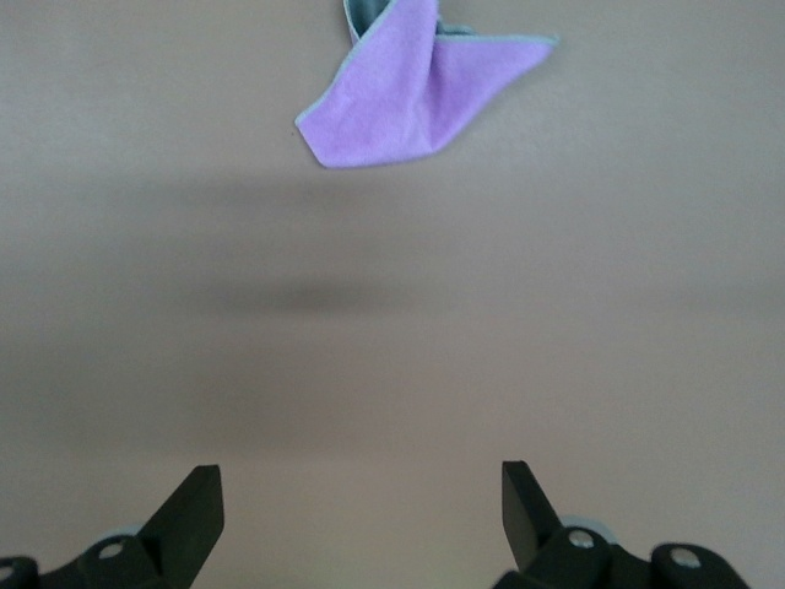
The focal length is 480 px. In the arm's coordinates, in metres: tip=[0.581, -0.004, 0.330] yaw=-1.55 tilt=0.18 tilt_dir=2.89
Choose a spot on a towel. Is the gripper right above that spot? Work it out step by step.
Towel: at (418, 74)
Going straight down, the gripper lands at: (397, 261)
Error right in the image ≈ 0.022 m
Error up in the image ≈ 0.171 m
Image right, in the arm's axes = (cos(yaw), sin(yaw)) = (cos(-1.55), sin(-1.55)) = (0.021, -1.000)
Image up, in the arm's axes = (-sin(yaw), cos(yaw)) = (1.000, 0.021)
Move = error right × image right + error up × image up = 0.022 × (0.021, -1.000) + 0.171 × (1.000, 0.021) = (0.171, -0.018) m
Goal = tip + move = (0.581, -0.004) + (0.171, -0.018) = (0.752, -0.022) m
Distance to move = √(0.171² + (-0.018)²) = 0.172 m
Lined up (within 0.02 m)? 0.172 ≥ 0.02, so no
